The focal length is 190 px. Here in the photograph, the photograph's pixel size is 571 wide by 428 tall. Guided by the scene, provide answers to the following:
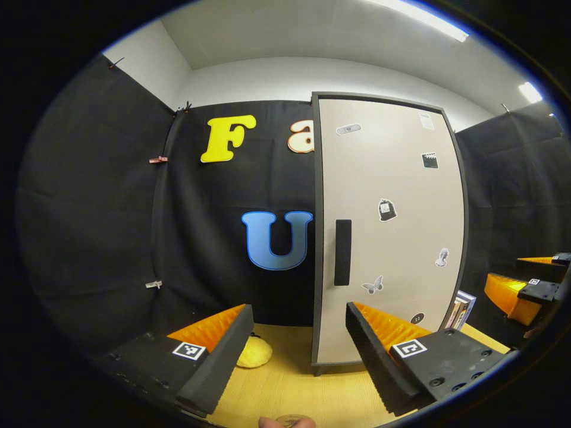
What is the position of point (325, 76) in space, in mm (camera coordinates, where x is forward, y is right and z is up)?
(965, 257, 1075)

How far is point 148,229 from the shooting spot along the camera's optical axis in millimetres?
771

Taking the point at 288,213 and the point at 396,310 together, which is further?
the point at 288,213

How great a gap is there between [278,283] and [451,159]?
85.0cm

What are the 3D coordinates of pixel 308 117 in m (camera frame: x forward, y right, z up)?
(0.921, 0.119, 0.606)

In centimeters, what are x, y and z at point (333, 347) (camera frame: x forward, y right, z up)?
(35.4, 11.5, -38.0)

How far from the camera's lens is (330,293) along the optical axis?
0.361 meters

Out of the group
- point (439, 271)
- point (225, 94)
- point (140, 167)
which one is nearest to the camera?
point (439, 271)

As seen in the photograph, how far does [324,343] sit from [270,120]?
110.0cm

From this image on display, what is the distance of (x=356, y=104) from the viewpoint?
0.377 meters

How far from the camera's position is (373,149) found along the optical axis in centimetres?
35.9

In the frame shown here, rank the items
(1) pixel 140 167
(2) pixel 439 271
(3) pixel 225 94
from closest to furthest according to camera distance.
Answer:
(2) pixel 439 271, (1) pixel 140 167, (3) pixel 225 94

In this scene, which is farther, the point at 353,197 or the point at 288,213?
the point at 288,213

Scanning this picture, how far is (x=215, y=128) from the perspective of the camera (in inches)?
35.54

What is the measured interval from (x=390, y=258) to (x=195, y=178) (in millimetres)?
915

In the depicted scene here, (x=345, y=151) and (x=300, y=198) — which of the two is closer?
(x=345, y=151)

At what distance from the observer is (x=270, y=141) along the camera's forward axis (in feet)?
2.955

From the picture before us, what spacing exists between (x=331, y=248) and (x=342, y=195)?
12.2 cm

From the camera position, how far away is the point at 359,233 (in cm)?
35.4

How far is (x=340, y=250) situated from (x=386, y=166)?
8.72 inches

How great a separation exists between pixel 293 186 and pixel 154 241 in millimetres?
763

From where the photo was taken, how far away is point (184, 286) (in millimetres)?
821

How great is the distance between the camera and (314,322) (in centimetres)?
36.7
